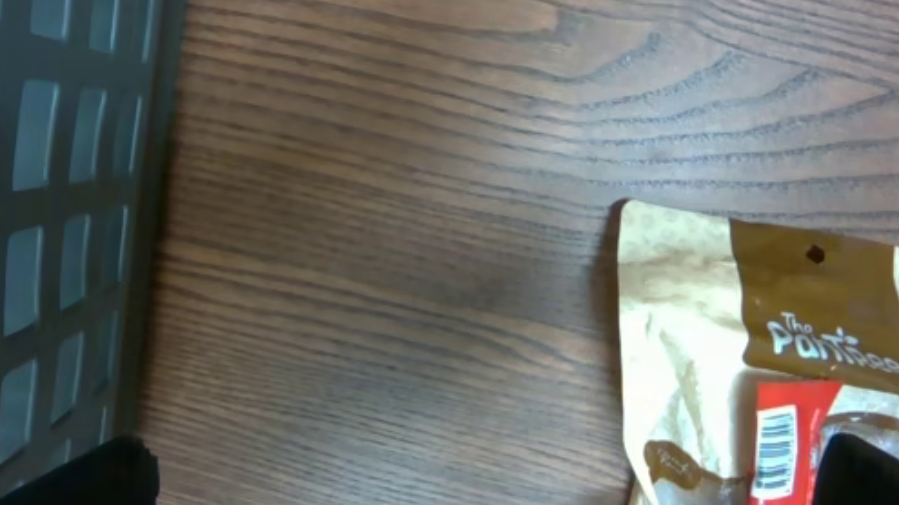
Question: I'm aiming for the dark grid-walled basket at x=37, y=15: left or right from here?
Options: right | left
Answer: left

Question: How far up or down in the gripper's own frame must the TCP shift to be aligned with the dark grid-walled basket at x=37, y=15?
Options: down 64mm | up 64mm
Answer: up 64mm

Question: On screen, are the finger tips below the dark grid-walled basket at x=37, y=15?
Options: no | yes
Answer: yes

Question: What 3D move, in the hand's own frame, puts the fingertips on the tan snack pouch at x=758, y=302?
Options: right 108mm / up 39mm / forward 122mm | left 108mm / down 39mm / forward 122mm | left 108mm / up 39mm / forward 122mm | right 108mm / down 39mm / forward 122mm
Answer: right 108mm / down 39mm / forward 122mm

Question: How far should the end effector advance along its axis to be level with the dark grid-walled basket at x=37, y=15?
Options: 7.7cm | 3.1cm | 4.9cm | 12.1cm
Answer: 7.7cm

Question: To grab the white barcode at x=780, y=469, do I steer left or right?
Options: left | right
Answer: right

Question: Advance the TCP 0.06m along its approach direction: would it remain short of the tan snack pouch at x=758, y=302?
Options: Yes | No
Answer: Yes

